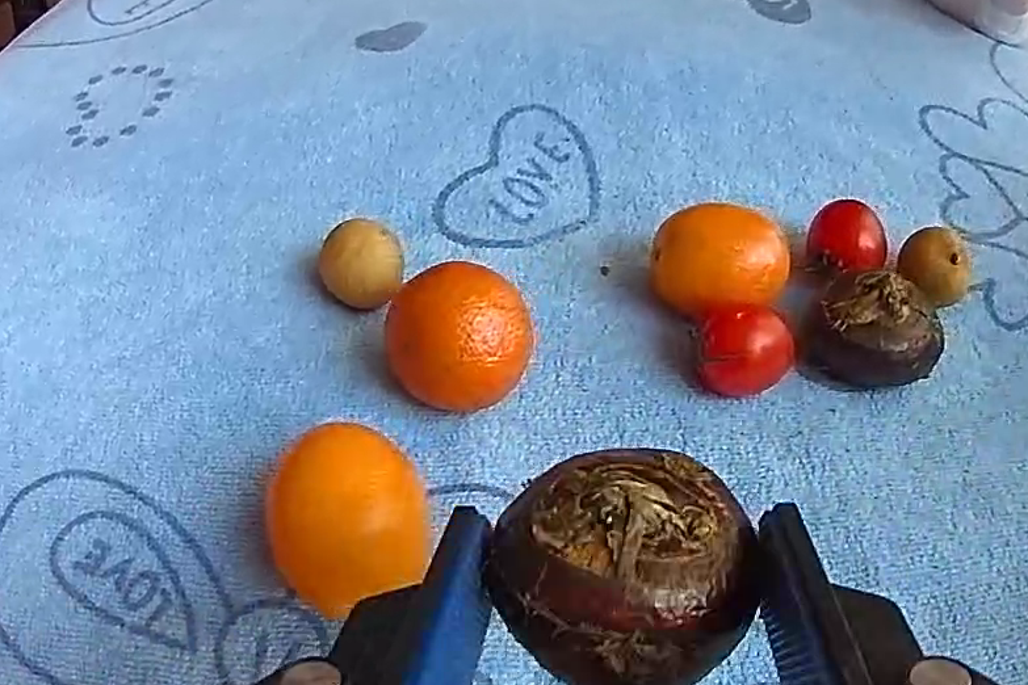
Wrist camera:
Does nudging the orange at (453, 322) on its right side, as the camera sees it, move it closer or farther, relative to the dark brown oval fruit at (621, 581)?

farther

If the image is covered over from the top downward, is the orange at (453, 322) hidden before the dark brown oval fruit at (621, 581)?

yes

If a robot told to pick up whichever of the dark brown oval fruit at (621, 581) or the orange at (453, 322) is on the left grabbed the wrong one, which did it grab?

the dark brown oval fruit

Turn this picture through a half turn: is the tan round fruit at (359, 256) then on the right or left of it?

right

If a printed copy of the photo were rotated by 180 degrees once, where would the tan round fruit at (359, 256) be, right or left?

right

